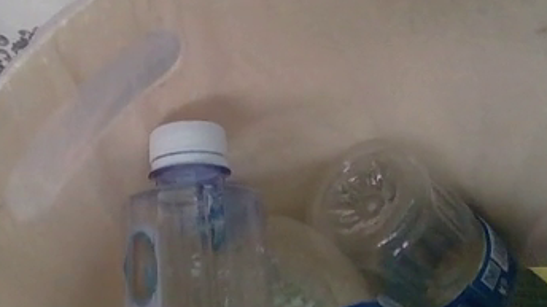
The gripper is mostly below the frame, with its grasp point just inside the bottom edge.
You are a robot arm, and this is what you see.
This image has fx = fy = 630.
[INFO] side offset from the gripper to the bin at column 361, row 10 (mm; positive means right): +61
[INFO] lateral correction for the blue-labelled bottle at column 417, row 240: right
[INFO] axial distance tip to the bin at column 361, row 10 (mm): 156
